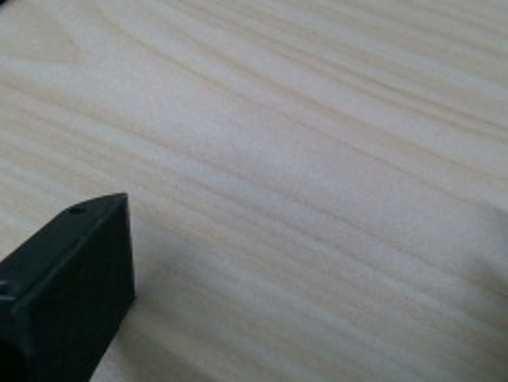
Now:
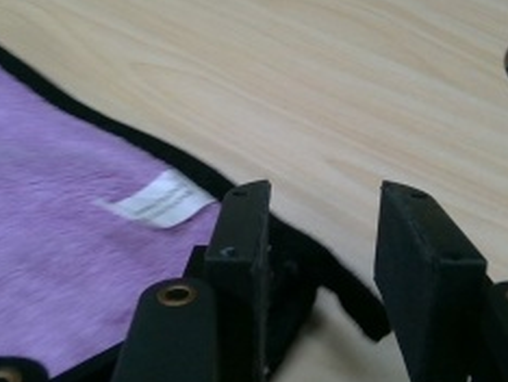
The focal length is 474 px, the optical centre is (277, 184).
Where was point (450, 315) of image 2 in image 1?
on the gripper
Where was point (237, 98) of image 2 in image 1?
out of view
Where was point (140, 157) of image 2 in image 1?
out of view
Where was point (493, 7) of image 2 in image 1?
out of view
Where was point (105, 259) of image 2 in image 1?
out of view
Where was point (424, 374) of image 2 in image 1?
on the gripper
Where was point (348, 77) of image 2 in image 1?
out of view
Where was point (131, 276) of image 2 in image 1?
out of view
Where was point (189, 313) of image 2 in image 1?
on the gripper
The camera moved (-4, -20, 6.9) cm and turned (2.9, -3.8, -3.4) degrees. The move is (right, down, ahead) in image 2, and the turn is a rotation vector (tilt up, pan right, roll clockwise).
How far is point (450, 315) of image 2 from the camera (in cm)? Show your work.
In image 1: it moves with the camera, so can't triangulate
Depth ≈ 7.4 cm
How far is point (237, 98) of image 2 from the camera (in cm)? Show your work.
In image 1: out of view, so can't triangulate
Depth ≈ 19.8 cm
